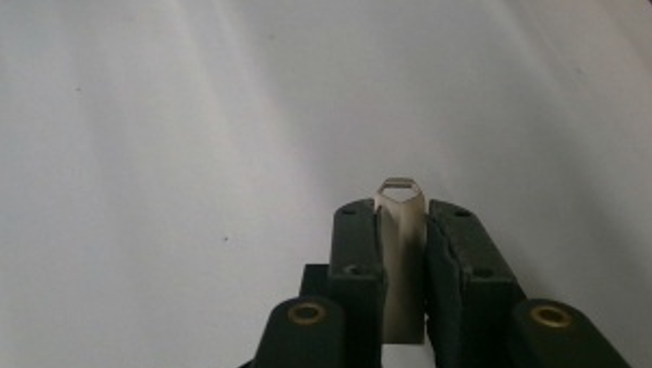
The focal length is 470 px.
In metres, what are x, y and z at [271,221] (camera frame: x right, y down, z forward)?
(-0.017, 0.012, 0.151)

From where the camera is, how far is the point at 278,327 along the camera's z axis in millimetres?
65

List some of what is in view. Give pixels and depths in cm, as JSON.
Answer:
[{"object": "small flat silvery metal clip", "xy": [401, 258], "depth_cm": 9.0}]

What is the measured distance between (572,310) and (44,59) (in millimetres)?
197

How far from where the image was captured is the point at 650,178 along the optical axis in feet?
0.449

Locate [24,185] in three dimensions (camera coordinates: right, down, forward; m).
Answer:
(-0.105, 0.001, 0.170)

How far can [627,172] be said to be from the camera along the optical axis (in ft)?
0.454

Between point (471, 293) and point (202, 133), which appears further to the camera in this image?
point (202, 133)

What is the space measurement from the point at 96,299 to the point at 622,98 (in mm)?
180

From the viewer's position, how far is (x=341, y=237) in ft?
0.279

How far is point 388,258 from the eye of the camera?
0.297ft

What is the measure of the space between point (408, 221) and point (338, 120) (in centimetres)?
7.5

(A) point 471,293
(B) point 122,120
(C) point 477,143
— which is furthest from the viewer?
(B) point 122,120

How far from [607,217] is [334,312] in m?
0.107

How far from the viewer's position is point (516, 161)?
0.476 ft

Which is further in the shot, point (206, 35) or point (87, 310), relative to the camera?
point (206, 35)

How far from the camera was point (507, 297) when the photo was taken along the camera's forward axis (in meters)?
0.068

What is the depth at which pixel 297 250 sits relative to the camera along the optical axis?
147 mm
